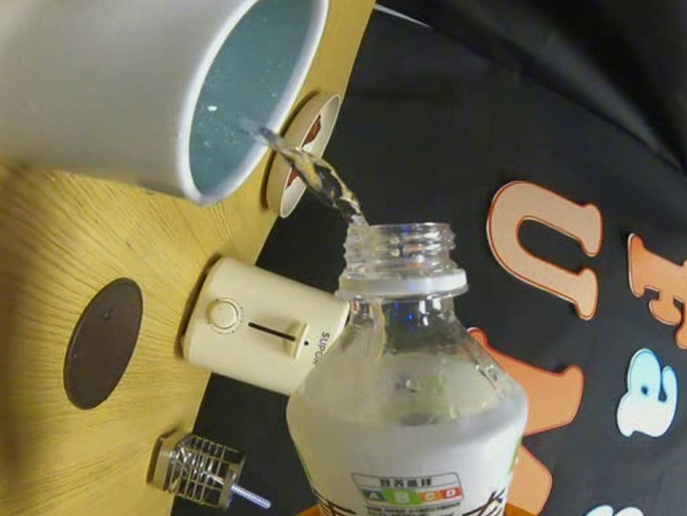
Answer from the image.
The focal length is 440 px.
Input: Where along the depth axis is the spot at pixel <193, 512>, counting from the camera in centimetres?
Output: around 56.3 cm
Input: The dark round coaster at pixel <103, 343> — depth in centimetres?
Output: around 24.8 cm
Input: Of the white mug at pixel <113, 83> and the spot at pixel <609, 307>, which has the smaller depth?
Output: the white mug at pixel <113, 83>
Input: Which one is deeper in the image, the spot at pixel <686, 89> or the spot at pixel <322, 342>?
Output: the spot at pixel <686, 89>
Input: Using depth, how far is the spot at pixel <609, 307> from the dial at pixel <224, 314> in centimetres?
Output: around 82.8 cm
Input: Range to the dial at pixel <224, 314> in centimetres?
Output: around 40.0 cm
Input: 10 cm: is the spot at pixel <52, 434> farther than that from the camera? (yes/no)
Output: yes
